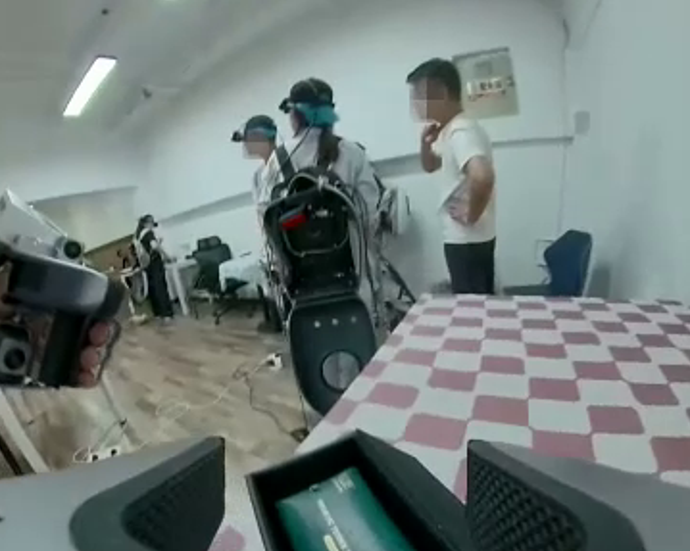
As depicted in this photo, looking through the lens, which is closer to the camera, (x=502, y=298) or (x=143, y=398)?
(x=502, y=298)

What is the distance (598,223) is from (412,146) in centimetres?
154.9

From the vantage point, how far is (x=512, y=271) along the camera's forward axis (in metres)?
2.267

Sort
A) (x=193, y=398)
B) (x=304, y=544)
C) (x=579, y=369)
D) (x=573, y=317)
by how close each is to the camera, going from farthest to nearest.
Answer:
(x=193, y=398)
(x=573, y=317)
(x=579, y=369)
(x=304, y=544)

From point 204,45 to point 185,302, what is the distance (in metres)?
3.397

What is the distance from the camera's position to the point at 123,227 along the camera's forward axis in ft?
15.351

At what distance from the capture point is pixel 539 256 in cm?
211.9

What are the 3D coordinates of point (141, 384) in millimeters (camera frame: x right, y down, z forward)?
(-1790, 931, 2113)

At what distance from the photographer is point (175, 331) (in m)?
3.391

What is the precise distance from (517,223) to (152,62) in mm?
4004

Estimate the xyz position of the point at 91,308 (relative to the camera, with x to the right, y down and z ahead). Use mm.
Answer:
(-156, 17, 144)

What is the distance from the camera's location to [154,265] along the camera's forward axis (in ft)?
12.339

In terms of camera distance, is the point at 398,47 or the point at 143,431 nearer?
the point at 143,431

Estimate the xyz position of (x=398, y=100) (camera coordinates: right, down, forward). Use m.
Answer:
(0.458, -1.506, 2.292)

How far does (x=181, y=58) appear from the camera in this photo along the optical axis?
8.469 feet

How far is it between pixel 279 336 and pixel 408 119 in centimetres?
234.7

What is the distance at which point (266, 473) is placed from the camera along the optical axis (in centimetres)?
23.5

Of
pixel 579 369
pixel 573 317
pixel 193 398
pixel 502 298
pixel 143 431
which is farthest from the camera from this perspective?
pixel 193 398

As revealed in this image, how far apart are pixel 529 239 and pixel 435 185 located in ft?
2.978

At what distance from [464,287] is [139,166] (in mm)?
5364

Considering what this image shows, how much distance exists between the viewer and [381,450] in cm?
25.6

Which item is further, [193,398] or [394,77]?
[394,77]

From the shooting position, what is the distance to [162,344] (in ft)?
9.797
